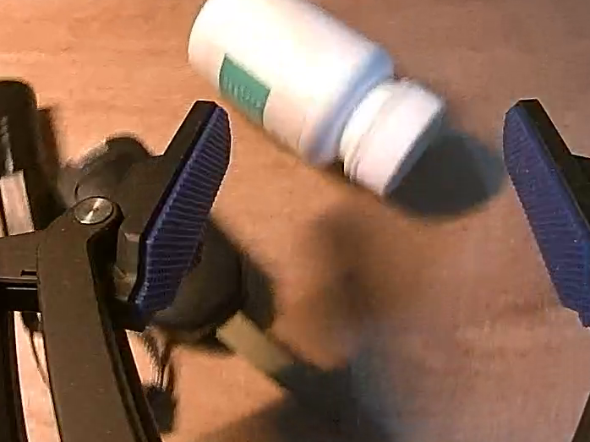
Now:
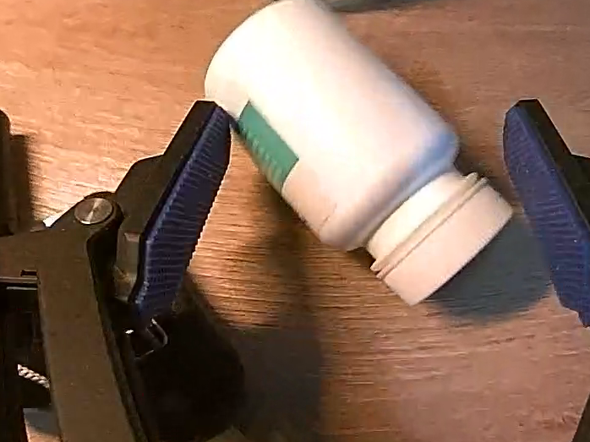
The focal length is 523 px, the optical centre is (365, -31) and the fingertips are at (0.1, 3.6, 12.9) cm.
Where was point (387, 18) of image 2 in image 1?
out of view
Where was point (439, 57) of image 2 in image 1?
[387, 15]
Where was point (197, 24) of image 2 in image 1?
[186, 6]
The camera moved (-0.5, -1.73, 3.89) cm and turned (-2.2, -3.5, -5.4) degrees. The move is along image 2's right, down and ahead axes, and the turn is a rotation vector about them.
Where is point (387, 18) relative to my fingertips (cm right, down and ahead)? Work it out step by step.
In image 1: out of view, so can't triangulate
Depth by eye ≈ 18.2 cm
Right of the camera = (x - centre x) × depth / focal length = (387 - 365) × 18.2 / 523 = 0.8 cm
Down from the camera = (y - centre y) × depth / focal length = (18 - (-31)) × 18.2 / 523 = 1.7 cm
From the fingertips = (right, down, depth) - fingertips = (0.8, 1.7, 18.2) - (0.1, 3.6, 12.9) = (0.7, -1.9, 5.3) cm
Between the fingers? no
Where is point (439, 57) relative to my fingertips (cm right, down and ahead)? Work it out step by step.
In image 1: (387, 15)
Lens distortion: small
Without the rotation = (387, 15) rotated by (2.2, 3.5, 5.4) degrees = (415, -2)
Shift in y = -2 - 57 = -59 px
Pixels from centre = -2 - (-31) = 29 px
Depth = (focal length × move down - pixels from centre × move ahead) / shift = (523 × (-1.73) - 29 × 3.89) / (-59) = (-904.79 - 112.81) / (-59) = -1017.6 / (-59) = 17.2 cm
Right of the camera = (x - centre x) × depth / focal length = (439 - 365) × 17.2 / 523 = 2.4 cm
Down from the camera = (y - centre y) × depth / focal length = (57 - (-31)) × 17.2 / 523 = 2.9 cm
From the fingertips = (right, down, depth) - fingertips = (2.4, 2.9, 17.2) - (0.1, 3.6, 12.9) = (2.3, -0.7, 4.3) cm
Between the fingers? no
